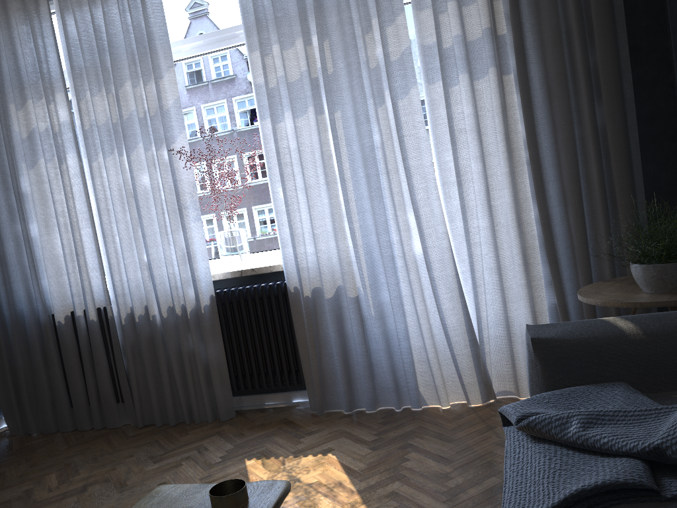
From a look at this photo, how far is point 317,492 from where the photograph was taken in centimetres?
230

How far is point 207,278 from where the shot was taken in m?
3.32

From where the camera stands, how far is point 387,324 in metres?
3.07

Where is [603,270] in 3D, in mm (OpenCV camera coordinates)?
(1264, 33, 2800)

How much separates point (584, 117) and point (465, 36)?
68cm

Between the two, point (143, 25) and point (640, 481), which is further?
point (143, 25)

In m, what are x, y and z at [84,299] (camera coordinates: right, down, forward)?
(-1.50, 0.22, 3.48)

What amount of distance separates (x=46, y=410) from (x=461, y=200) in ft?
9.27

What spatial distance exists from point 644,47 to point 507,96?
72cm

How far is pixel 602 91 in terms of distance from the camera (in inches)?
106

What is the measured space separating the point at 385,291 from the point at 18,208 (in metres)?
2.27

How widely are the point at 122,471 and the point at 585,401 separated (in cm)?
222

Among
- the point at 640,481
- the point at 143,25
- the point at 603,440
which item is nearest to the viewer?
the point at 640,481

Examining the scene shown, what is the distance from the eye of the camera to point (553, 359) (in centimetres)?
178

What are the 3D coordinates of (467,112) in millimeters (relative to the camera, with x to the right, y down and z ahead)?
(632, -740, 2883)

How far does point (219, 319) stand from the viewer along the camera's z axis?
3.39 m

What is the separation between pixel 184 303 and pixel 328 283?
0.87 m

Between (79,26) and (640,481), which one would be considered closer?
(640,481)

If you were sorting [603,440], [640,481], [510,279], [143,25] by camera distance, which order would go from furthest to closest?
[143,25]
[510,279]
[603,440]
[640,481]

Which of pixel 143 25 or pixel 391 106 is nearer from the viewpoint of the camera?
pixel 391 106

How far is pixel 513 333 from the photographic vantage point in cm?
291

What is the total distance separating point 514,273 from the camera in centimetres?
290

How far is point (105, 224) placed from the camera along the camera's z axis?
3.37 metres
